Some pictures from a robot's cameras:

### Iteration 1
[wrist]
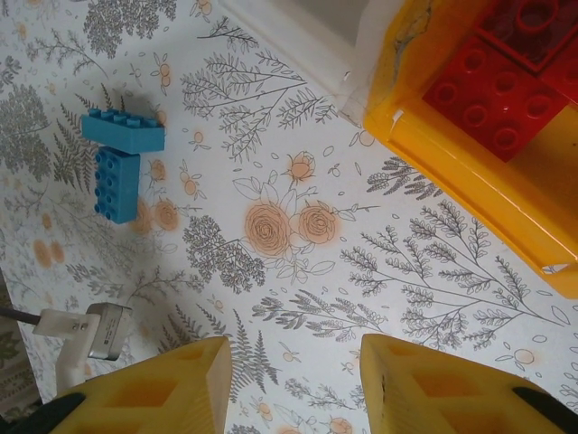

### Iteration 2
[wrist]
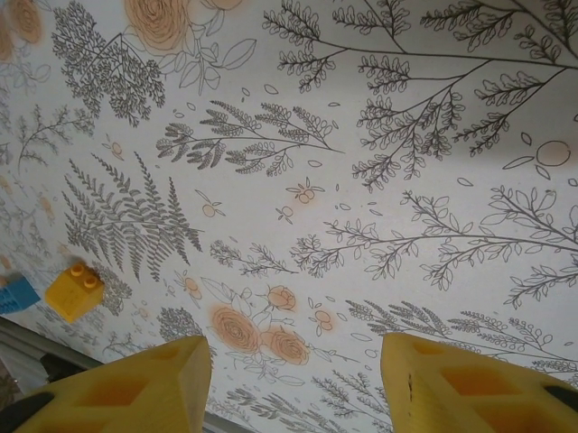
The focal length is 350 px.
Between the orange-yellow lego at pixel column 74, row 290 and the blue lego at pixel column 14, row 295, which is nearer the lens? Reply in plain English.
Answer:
The orange-yellow lego is in front.
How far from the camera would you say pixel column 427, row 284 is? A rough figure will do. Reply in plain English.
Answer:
Roughly 6 inches.
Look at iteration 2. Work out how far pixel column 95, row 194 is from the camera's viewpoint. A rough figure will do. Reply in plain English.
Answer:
10 inches from the camera.
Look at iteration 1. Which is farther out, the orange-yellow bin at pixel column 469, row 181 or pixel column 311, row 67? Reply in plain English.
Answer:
Pixel column 311, row 67 lies farther out.
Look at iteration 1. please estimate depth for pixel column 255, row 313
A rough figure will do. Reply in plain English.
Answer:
About 11 inches from the camera.
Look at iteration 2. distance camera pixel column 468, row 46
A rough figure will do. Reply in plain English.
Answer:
4 inches, roughly.
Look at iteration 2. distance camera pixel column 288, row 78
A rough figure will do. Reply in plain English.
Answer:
Its depth is about 6 inches.
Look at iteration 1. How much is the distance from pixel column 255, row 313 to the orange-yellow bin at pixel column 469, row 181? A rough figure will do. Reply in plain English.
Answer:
That's roughly 8 inches.
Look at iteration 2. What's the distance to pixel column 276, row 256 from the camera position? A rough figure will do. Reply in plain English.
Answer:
Around 8 inches.
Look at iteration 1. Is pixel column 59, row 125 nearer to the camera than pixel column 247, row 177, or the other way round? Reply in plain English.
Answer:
That's pixel column 247, row 177.
